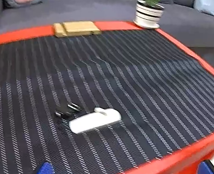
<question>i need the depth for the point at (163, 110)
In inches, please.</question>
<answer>roughly 12.4 inches</answer>
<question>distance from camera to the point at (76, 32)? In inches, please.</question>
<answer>roughly 20.1 inches</answer>
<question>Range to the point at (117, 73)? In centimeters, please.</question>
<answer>roughly 38.2 centimeters</answer>
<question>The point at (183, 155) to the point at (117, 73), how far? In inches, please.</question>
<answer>roughly 8.3 inches</answer>
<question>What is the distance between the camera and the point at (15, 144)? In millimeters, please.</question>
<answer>roughly 227 millimeters</answer>
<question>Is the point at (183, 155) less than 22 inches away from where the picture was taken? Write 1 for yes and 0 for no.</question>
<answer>1</answer>
